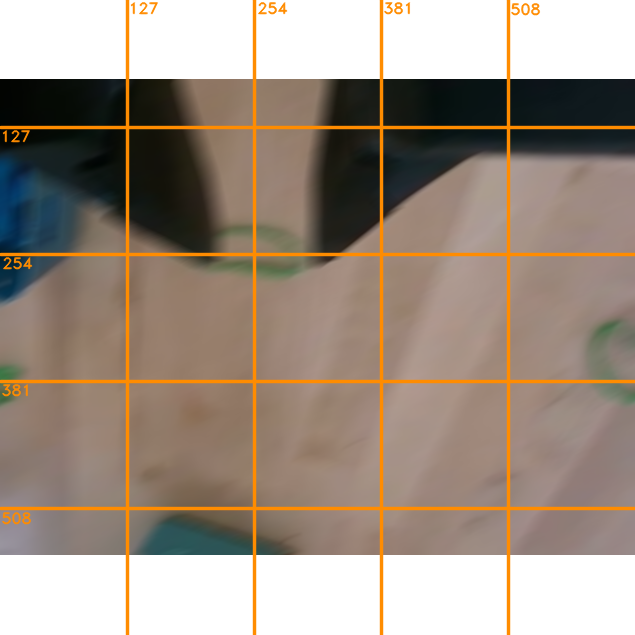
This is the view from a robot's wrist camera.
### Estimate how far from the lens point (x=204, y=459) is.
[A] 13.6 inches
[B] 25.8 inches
A

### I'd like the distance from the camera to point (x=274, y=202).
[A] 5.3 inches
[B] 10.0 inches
B

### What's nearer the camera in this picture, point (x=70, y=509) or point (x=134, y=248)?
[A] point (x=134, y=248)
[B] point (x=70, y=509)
A

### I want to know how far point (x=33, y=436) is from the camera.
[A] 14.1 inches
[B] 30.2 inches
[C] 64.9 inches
A

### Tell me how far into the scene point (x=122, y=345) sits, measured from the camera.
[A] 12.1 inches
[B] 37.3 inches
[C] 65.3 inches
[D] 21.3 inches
A

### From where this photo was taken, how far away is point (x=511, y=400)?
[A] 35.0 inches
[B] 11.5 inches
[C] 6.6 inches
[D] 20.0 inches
B

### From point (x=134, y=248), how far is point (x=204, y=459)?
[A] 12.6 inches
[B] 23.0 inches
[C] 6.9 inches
C

